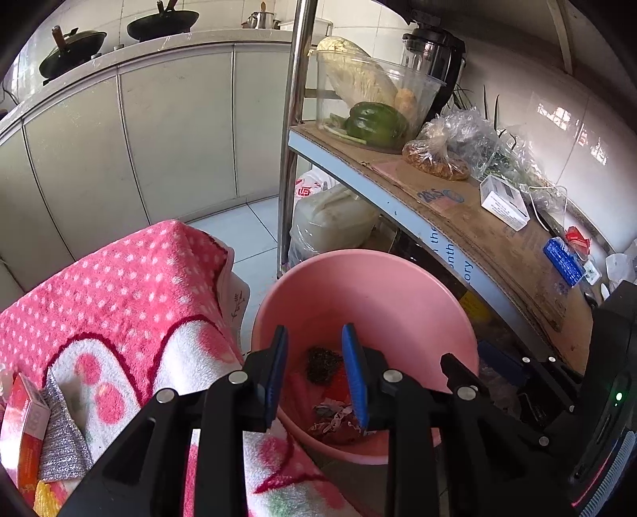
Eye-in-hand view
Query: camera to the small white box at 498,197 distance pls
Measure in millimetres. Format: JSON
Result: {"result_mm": 244}
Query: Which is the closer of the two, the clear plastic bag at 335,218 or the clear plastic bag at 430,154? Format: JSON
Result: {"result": "clear plastic bag at 430,154"}
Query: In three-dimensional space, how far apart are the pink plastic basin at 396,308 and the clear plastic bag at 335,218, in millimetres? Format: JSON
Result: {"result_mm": 243}
